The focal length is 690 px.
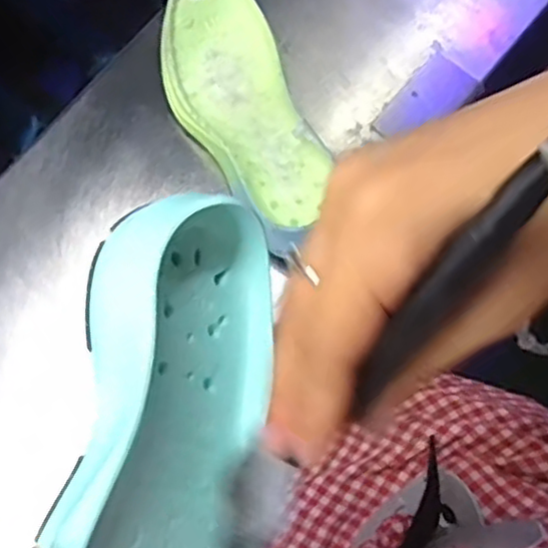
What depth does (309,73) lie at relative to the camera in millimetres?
563

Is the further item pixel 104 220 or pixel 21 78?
pixel 21 78

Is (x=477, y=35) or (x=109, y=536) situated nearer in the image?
(x=109, y=536)

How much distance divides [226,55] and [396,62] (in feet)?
0.452

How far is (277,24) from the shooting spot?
1.858ft

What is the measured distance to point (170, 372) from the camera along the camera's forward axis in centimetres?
25.2

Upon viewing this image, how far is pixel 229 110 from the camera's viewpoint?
51.9 centimetres

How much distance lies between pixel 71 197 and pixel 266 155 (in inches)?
5.95

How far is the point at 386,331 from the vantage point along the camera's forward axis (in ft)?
0.577

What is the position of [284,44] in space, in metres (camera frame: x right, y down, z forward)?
(0.007, -0.183, 0.563)

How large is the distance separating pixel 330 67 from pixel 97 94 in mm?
186

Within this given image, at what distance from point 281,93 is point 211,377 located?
31.0cm

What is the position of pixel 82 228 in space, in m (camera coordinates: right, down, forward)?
(-0.144, -0.033, 0.513)

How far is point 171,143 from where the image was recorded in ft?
1.776

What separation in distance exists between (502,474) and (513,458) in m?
0.012

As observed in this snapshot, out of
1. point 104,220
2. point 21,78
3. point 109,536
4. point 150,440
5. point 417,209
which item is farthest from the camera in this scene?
point 21,78

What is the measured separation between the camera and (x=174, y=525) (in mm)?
241

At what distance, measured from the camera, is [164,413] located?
0.813 feet

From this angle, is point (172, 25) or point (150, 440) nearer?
point (150, 440)

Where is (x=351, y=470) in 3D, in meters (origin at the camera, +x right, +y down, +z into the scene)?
(0.052, 0.133, 0.461)

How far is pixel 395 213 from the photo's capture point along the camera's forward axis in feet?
0.547

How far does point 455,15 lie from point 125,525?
50.2 centimetres

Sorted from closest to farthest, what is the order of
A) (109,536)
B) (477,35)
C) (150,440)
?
(109,536) < (150,440) < (477,35)
